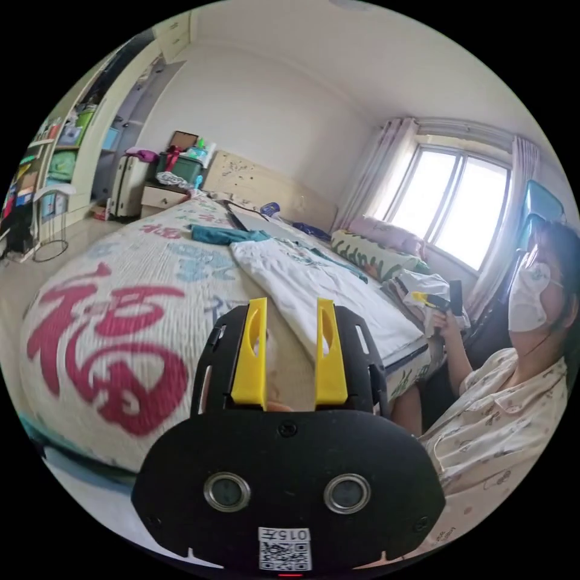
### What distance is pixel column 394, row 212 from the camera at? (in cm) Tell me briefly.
The distance from the camera to pixel column 394, row 212 is 226 centimetres.

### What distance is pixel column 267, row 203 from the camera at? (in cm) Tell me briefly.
The distance from the camera to pixel column 267, row 203 is 240 centimetres.

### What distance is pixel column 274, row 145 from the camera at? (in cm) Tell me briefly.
The distance from the camera to pixel column 274, row 145 is 195 centimetres.

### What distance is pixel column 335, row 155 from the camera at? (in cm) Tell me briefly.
The distance from the camera to pixel column 335, row 155 is 232 centimetres.

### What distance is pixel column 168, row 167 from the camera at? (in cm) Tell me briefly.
The distance from the camera to pixel column 168, row 167 is 132 centimetres.

